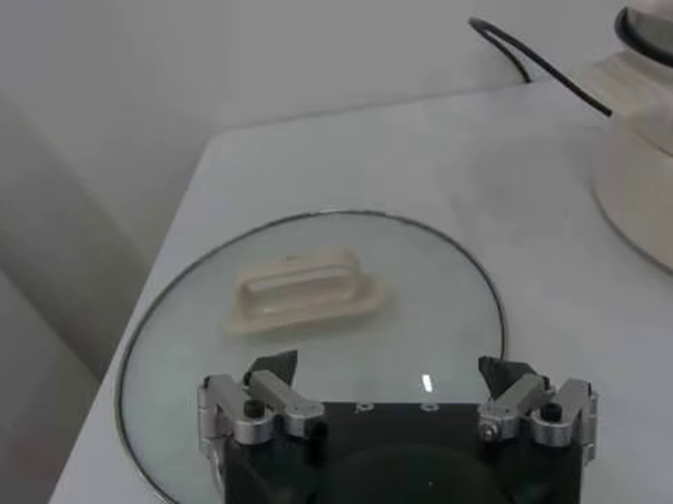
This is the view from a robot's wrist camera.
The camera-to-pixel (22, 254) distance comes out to 0.717 m.
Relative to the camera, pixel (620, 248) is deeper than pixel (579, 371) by 0.069 m.
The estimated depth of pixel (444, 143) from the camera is 0.501 m.
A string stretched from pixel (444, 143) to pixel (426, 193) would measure 0.101 m.
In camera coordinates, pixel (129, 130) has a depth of 0.608 m.
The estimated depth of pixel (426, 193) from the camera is 0.433 m.
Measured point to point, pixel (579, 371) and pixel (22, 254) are 0.777 m apart.
